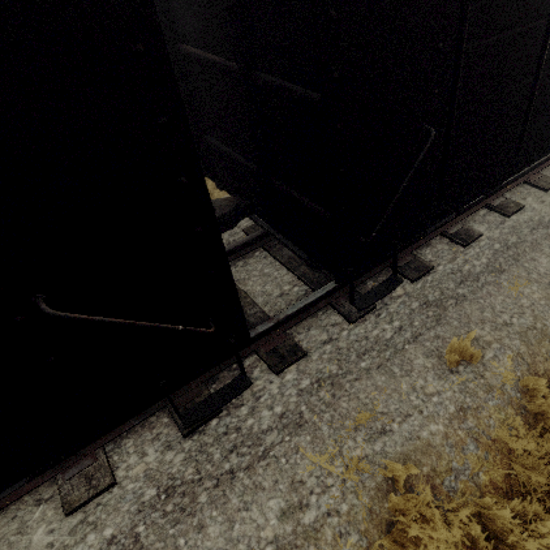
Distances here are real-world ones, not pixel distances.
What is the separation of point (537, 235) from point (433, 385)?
3.06m

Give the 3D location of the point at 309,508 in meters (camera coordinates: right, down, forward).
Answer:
(0.32, 1.98, 3.58)

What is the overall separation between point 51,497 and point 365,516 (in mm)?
2699

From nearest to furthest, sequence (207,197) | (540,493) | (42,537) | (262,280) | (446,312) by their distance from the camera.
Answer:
(207,197) < (540,493) < (42,537) < (446,312) < (262,280)

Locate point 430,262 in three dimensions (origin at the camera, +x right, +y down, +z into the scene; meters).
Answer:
(2.10, -0.16, 5.33)

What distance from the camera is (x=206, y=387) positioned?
442 cm

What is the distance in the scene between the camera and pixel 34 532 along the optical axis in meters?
3.74

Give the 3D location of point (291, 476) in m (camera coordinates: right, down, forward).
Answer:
(0.18, 1.80, 3.81)

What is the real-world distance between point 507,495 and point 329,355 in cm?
215

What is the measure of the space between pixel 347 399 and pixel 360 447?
52cm

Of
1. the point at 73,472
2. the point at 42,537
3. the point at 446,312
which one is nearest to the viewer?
the point at 42,537

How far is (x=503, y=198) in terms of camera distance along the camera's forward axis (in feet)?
19.8

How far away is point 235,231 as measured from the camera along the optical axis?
21.4ft

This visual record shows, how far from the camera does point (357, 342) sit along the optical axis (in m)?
4.60

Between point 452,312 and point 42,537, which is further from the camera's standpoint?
point 452,312

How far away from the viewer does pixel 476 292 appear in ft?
16.4

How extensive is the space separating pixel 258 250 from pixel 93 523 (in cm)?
357

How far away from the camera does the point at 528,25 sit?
10.9ft

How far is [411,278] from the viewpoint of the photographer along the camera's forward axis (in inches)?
201

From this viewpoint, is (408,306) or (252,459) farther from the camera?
(408,306)

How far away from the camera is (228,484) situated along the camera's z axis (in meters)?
3.86

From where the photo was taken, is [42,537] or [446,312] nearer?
[42,537]

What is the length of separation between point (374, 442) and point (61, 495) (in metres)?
2.73
